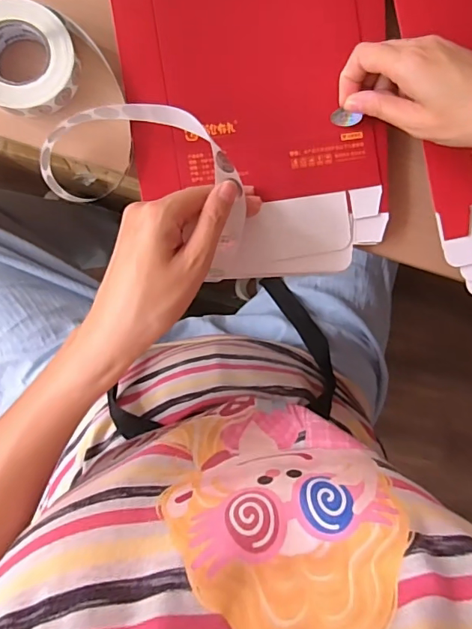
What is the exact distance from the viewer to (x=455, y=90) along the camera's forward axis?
0.849 ft

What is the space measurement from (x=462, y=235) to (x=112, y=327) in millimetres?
269

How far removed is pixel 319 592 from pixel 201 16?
14.09 inches

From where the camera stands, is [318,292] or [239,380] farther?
[318,292]

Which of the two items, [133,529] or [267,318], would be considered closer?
[133,529]

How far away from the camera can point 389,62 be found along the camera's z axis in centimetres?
27.3

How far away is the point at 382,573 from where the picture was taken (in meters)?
0.233

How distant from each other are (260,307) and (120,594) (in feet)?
1.369

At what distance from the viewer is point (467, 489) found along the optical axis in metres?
1.211

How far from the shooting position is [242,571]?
0.772 feet

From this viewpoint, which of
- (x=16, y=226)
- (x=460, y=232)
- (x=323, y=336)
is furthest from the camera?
(x=16, y=226)

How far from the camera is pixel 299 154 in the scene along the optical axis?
0.340 m

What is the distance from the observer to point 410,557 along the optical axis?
23.4 centimetres

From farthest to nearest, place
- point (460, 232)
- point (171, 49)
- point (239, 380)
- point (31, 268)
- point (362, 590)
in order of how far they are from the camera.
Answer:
point (31, 268) → point (239, 380) → point (460, 232) → point (171, 49) → point (362, 590)

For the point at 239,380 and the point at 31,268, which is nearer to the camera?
the point at 239,380

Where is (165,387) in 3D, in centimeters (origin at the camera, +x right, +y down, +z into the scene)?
(-6.4, 6.2, 44.2)

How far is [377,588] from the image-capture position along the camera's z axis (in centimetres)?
22.9

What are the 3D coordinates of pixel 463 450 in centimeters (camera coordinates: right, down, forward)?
(56.8, 32.8, 120.7)

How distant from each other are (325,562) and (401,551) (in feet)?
0.119

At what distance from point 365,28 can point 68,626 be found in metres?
0.401

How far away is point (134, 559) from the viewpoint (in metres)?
0.236

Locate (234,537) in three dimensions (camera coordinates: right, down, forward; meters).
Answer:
(0.000, 0.104, 0.243)

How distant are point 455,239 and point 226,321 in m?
0.308
